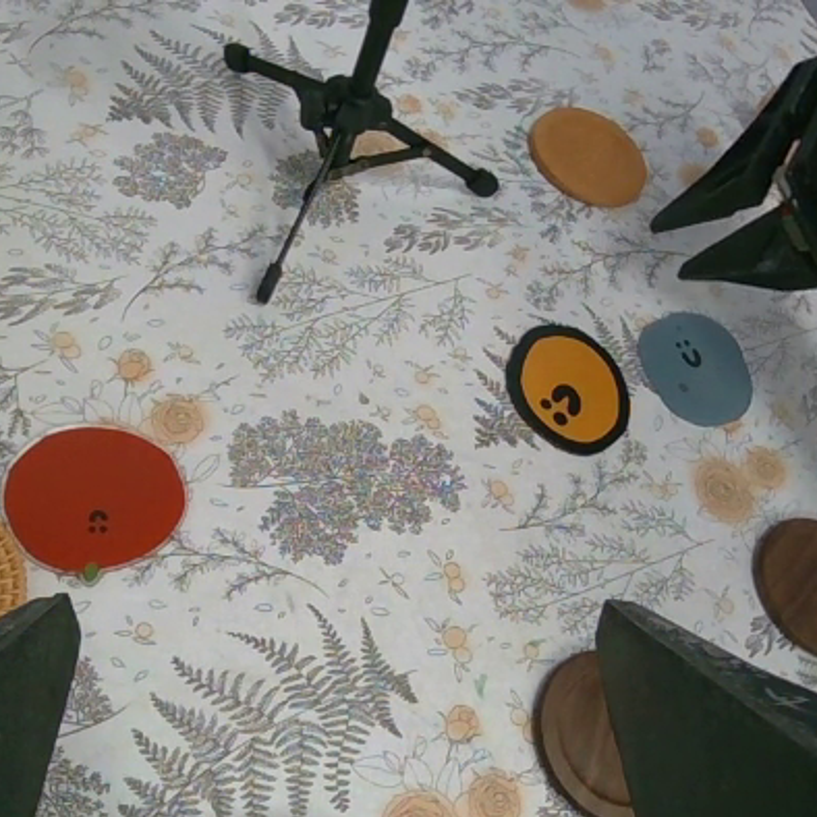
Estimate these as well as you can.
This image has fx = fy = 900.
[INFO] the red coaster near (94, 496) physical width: 0.085 meters
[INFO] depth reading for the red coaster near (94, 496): 0.437 meters
